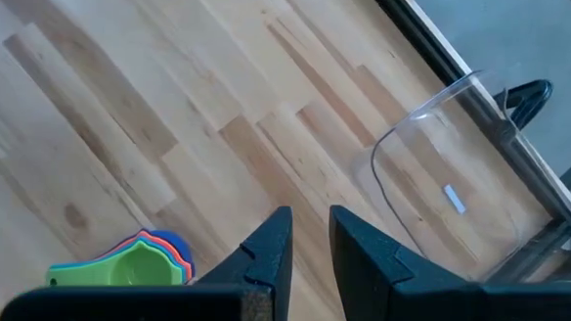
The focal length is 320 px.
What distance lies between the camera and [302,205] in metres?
0.403

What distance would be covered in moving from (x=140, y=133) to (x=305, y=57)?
23.2 cm

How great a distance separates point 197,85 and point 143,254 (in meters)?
0.211

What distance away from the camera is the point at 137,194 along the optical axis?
1.265ft

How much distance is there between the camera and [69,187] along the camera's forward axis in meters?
0.379

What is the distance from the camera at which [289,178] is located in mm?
404

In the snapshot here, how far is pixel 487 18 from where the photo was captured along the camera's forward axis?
1.384 metres

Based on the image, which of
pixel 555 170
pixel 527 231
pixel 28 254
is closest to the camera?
pixel 28 254

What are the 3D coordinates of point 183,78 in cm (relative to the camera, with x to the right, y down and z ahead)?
(-13.0, -10.4, 40.0)

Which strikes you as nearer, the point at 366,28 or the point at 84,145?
the point at 84,145

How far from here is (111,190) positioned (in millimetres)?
383

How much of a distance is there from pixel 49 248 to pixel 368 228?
429 millimetres

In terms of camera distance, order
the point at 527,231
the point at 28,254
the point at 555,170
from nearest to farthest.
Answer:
the point at 28,254, the point at 527,231, the point at 555,170

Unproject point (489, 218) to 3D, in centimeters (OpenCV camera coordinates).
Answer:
(27.4, 7.8, 42.3)

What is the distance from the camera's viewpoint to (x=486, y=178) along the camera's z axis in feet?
1.399

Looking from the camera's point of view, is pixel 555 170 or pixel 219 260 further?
pixel 555 170

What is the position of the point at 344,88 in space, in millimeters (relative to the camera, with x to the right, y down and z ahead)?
(78, -95, 418)

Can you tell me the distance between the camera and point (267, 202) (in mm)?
399

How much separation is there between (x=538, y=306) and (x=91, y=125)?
44.6 cm

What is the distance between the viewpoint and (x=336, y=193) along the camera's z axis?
40.8cm

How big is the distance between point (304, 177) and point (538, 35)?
159.0 centimetres

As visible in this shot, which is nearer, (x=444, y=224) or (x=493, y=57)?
(x=444, y=224)

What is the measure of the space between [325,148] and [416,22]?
8.14 inches
